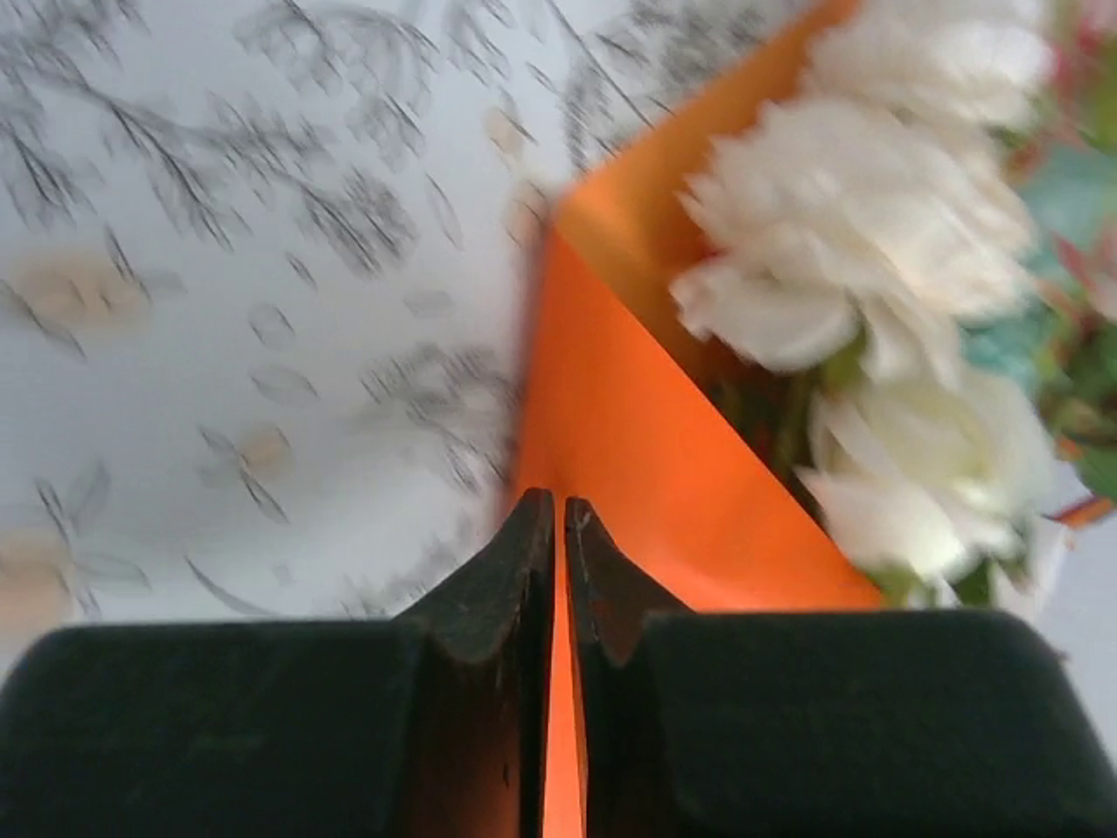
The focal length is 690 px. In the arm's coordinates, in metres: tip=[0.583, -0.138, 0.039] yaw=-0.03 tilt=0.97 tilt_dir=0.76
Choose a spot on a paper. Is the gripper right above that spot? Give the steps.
Paper: at (646, 437)
Where the gripper would land: (493, 483)
Offset right in the image ≈ 0.025 m
Offset up in the image ≈ 0.012 m
Image right, in the arm's axes = (cos(yaw), sin(yaw)) = (cos(-0.03), sin(-0.03)) = (1.000, -0.030)
Image up, in the arm's axes = (-sin(yaw), cos(yaw)) = (0.030, 1.000)
Move = offset right × image right + offset up × image up = 0.025 × (1.000, -0.030) + 0.012 × (0.030, 1.000) = (0.025, 0.011) m
Goal = tip + move = (0.583, -0.138) + (0.025, 0.011) = (0.608, -0.127) m
Length of the move = √(0.025² + 0.011²) = 0.027 m
Lined up (within 0.02 m)? 0.027 ≥ 0.02, so no
